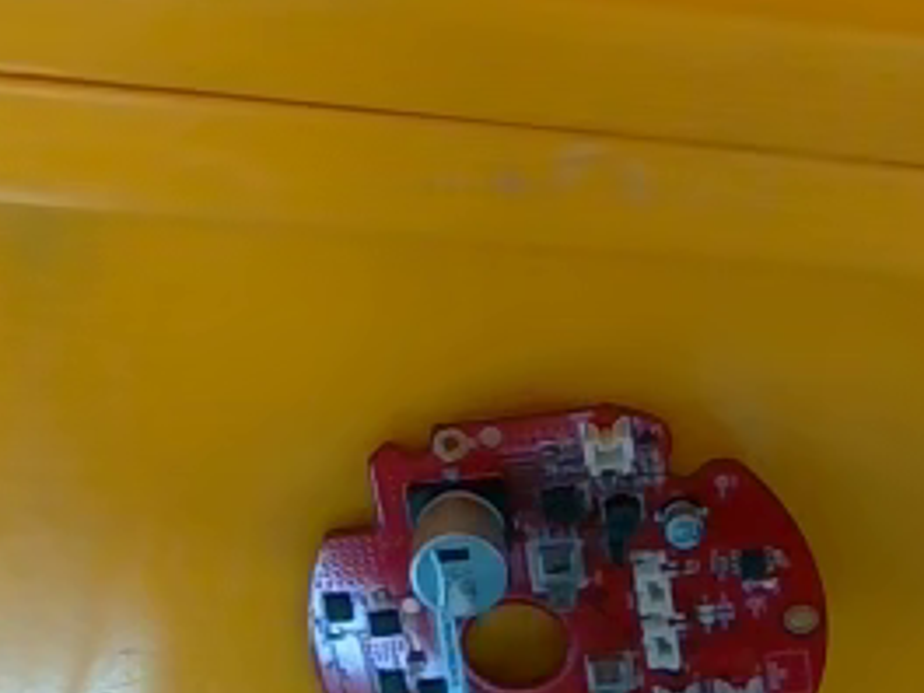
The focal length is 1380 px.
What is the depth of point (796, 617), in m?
0.24
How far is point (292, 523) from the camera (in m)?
0.25
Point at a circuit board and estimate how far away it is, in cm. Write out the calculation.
Pixel: (565, 631)
Edge pixels: (313, 628), (824, 628)
Size in pixels = 824 - 313 = 511 px
Physical size ~ 9.1 cm
Depth = focal length * physical size / size in pixels = 1380 * 9.1 / 511 = 24.6 cm
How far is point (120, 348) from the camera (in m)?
0.23
